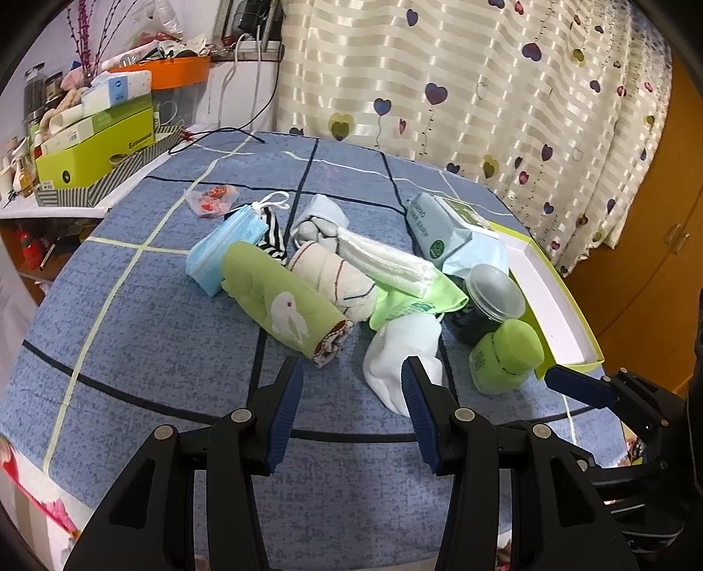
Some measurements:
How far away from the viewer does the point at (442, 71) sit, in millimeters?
498 millimeters

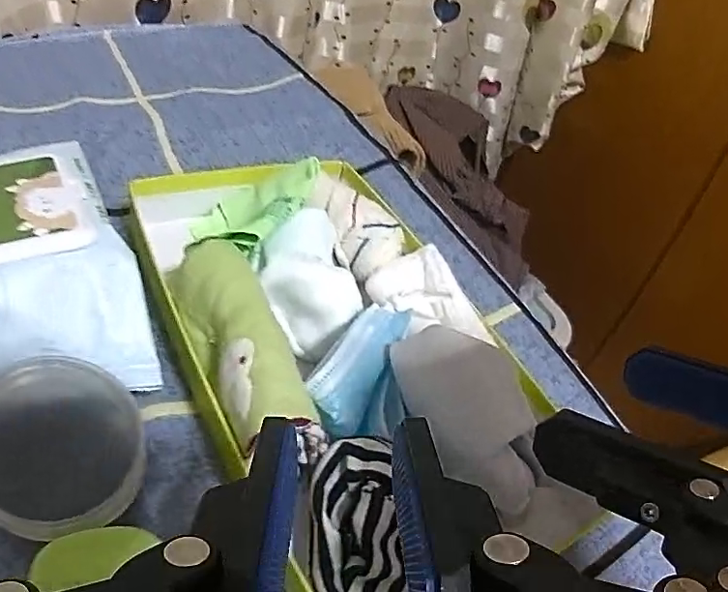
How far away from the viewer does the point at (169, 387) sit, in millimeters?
271 millimeters

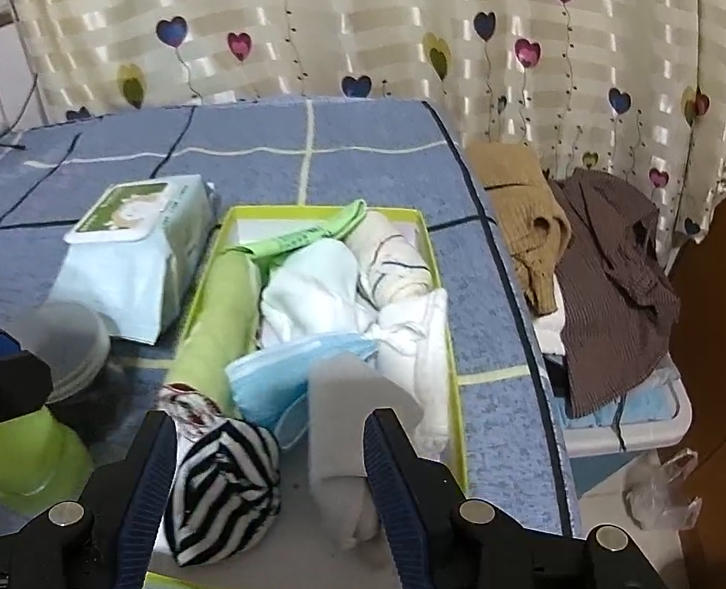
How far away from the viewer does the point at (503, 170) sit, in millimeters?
625 millimeters

